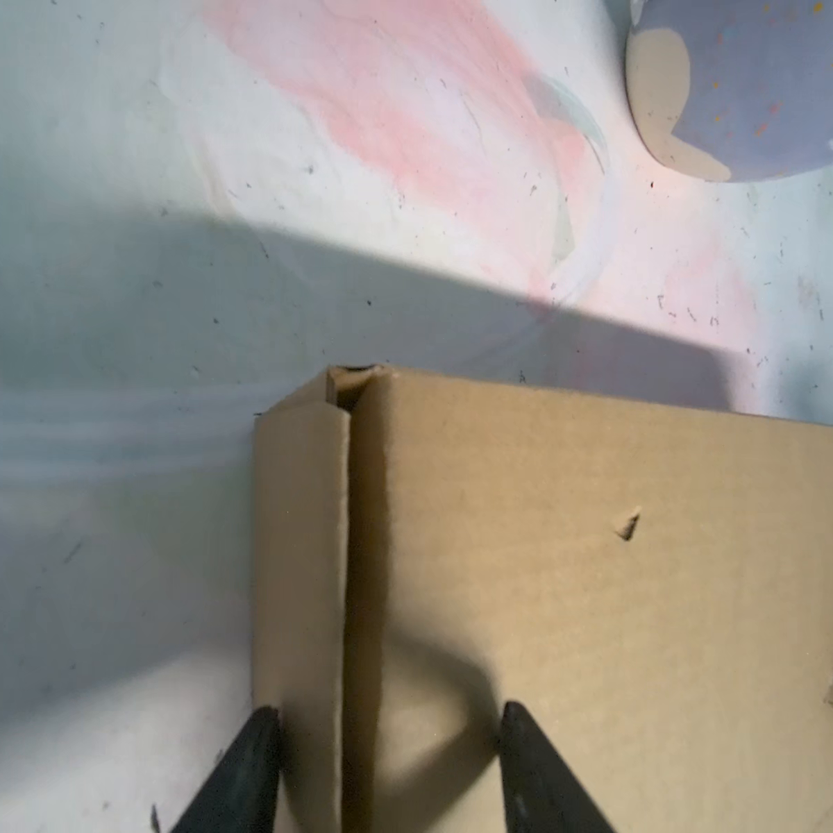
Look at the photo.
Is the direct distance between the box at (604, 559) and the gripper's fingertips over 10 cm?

nope

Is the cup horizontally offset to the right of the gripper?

yep

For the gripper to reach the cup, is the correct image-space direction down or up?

up

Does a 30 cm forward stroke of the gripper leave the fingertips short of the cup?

nope

